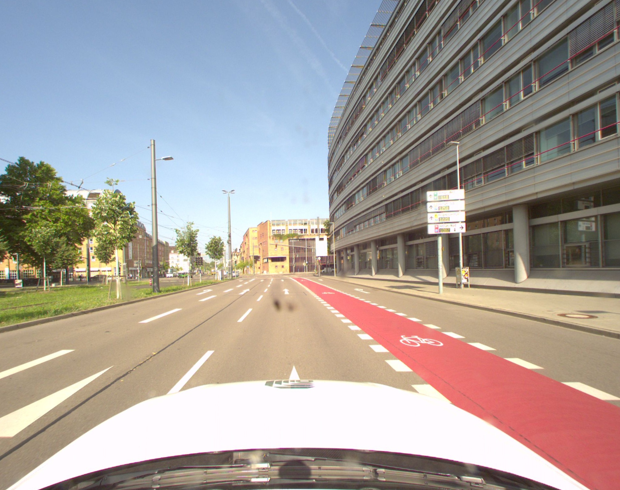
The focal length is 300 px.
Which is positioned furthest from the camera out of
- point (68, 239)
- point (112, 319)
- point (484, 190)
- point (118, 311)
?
point (68, 239)

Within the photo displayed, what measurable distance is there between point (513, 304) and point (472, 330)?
498cm

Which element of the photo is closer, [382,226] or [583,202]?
[583,202]

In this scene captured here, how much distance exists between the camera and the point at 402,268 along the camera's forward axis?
2736 centimetres

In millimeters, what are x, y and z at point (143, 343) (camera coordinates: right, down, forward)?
(-3470, 2017, 5721)

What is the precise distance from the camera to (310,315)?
959 cm

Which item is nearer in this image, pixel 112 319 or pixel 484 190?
pixel 112 319

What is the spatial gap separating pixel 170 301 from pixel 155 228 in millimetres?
6153

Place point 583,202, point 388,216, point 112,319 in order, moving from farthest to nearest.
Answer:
point 388,216 > point 583,202 > point 112,319

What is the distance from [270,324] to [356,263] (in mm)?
32074

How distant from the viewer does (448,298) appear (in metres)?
13.7

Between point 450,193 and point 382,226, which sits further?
point 382,226

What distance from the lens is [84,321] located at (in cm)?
820

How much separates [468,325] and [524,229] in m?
10.6

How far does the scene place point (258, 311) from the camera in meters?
10.5

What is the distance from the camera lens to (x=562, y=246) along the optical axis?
47.9 ft

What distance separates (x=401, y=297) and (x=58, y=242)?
92.9ft

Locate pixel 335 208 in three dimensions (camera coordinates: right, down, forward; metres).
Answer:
(3.81, -5.76, 49.24)

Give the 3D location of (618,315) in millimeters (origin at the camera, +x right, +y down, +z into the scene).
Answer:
(7933, 1848, 8278)

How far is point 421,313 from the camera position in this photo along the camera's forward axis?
32.3 feet

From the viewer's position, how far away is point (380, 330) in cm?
709

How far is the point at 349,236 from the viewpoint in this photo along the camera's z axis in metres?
39.8

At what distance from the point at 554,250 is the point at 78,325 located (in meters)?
19.6
